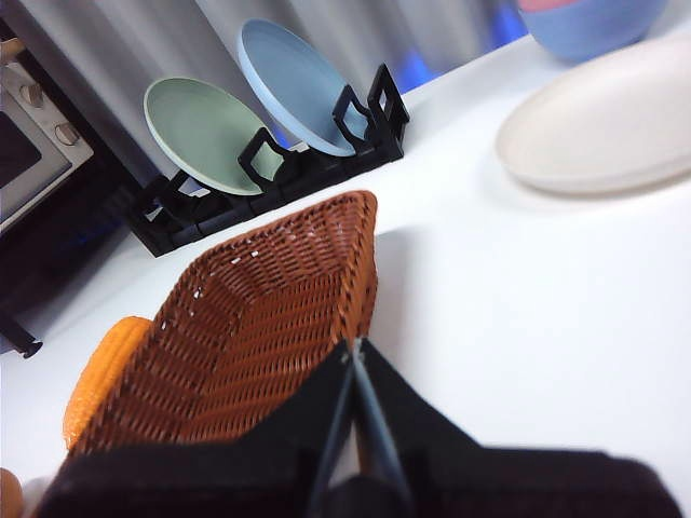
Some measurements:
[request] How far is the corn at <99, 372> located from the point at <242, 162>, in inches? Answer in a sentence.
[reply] In the real scene, the corn at <99, 372> and the point at <242, 162> are separated by 12.4 inches, point to point.
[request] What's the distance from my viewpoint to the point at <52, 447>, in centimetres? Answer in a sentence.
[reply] The point at <52, 447> sits 45.6 centimetres from the camera.
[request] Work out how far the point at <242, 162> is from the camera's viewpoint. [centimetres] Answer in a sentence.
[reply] The distance between the lens and the point at <242, 162> is 62.7 centimetres.
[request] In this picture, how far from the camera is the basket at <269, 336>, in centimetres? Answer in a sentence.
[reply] From the viewpoint of this photo, the basket at <269, 336> is 40.0 centimetres away.
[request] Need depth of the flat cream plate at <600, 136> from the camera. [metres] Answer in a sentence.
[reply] Measured from the camera, the flat cream plate at <600, 136> is 0.402 metres away.
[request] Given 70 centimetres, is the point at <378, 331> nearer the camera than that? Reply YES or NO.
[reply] YES
